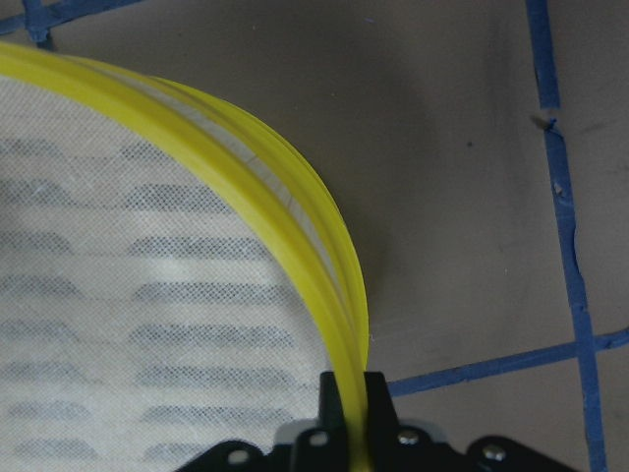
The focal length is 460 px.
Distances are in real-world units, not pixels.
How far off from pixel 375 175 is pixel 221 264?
114 millimetres

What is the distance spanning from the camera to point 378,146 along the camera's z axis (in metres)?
0.237

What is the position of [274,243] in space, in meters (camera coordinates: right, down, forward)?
(-0.010, 0.002, 0.112)

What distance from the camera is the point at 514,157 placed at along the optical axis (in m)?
0.237

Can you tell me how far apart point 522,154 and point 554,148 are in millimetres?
17

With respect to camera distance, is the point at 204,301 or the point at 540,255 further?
the point at 540,255

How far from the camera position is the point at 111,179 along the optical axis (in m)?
0.146

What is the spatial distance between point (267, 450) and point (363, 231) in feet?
0.394

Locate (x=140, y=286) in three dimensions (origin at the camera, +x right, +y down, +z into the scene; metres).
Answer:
(-0.061, 0.018, 0.159)

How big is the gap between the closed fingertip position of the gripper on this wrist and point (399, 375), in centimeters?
11.1

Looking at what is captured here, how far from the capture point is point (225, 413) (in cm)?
16.8

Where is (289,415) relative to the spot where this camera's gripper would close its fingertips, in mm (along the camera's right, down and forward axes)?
(-22, 7, 5)

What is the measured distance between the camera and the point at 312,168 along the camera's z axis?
23.8 centimetres

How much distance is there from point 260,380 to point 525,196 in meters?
0.168

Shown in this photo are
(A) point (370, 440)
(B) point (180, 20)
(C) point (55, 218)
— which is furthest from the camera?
(B) point (180, 20)

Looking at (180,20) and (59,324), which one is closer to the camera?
(59,324)

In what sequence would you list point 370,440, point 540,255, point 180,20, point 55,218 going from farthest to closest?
point 540,255
point 180,20
point 55,218
point 370,440

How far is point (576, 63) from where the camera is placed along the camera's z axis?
0.228 meters

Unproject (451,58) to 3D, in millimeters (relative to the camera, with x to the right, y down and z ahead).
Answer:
(67, -89, 228)

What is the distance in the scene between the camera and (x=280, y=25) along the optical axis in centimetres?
22.6

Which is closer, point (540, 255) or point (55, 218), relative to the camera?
point (55, 218)

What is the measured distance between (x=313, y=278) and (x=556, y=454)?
245 mm

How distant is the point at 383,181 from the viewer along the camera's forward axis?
0.240 m

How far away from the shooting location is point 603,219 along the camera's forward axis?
24.3 centimetres

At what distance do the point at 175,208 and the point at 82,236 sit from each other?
1.36 inches

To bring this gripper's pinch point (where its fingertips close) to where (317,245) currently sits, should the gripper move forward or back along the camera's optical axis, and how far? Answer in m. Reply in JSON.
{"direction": "back", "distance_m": 0.036}

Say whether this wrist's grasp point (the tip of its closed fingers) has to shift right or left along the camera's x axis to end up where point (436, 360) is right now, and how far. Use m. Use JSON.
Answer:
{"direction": "right", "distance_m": 0.057}
